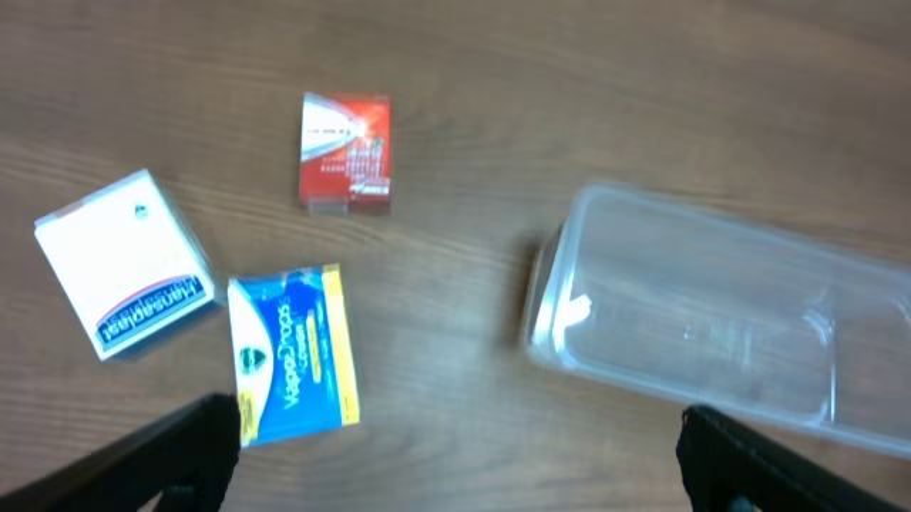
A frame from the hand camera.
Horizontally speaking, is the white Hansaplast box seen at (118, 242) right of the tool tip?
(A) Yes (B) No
B

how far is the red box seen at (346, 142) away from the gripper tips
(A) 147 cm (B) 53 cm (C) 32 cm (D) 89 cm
C

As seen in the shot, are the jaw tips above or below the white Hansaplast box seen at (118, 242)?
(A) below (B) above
A

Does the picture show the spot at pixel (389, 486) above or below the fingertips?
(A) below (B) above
A

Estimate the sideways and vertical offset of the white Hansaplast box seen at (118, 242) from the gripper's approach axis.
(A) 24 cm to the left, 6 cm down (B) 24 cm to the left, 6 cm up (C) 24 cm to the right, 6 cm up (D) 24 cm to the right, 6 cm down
A

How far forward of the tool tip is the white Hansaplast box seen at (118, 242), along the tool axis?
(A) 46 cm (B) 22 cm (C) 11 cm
B

